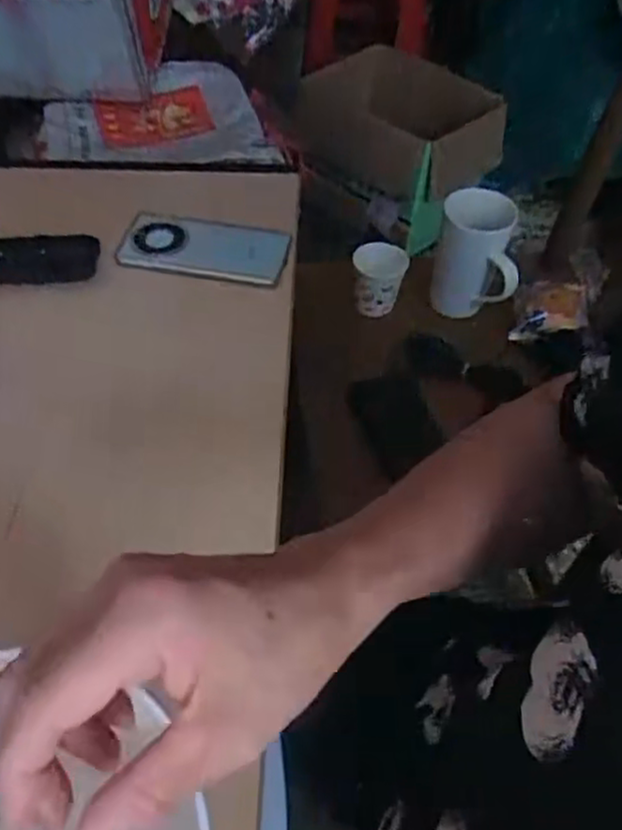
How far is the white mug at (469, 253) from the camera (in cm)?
89.1
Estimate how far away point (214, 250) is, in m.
0.70
